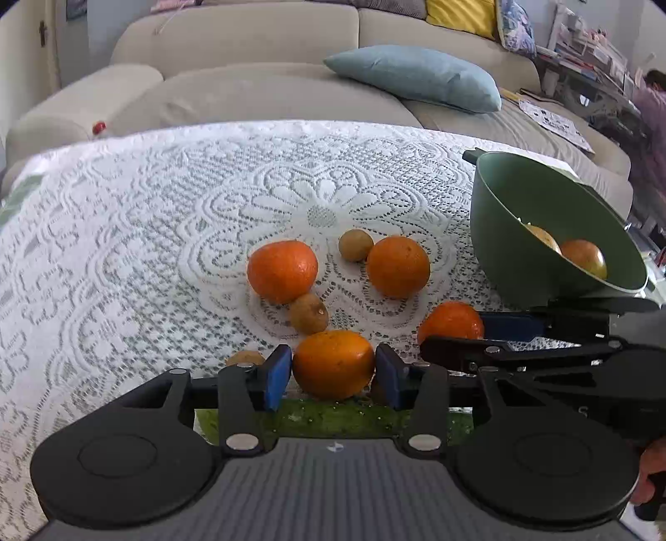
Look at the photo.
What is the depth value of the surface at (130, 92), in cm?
Depth: 63 cm.
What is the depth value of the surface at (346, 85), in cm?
Depth: 64 cm.
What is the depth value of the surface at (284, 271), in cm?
Depth: 19 cm.
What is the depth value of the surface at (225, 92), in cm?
Depth: 56 cm.
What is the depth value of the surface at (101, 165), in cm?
Depth: 34 cm.
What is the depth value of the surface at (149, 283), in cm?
Depth: 21 cm.
